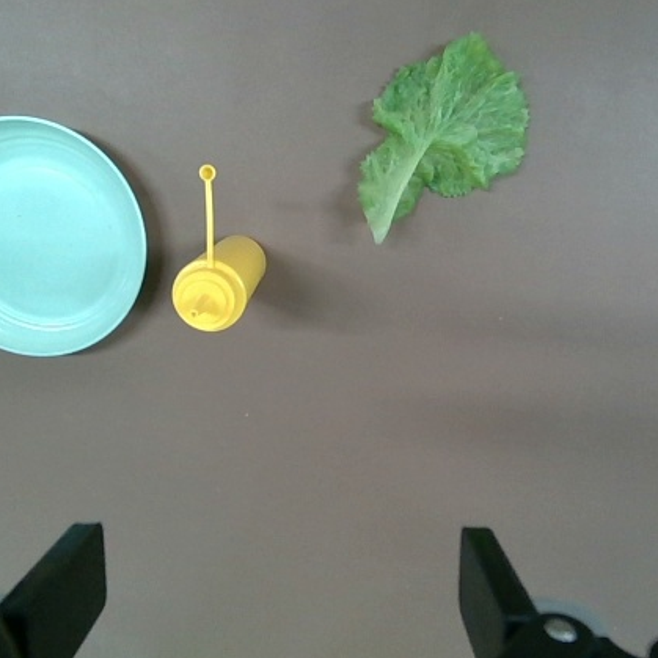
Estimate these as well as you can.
Operator: Suppose the image is mirrored across its horizontal midline. Is the green lettuce leaf then left or right of centre?
Robot: Right.
Operator: If the image were rotated 180 degrees, which side of the yellow squeeze bottle at pixel (214, 286) would the green lettuce leaf be on, left or right?
Robot: Left.
Operator: Coming at the yellow squeeze bottle at pixel (214, 286) from the side opposite the gripper: is that from the left or right in the image?
Robot: Left.
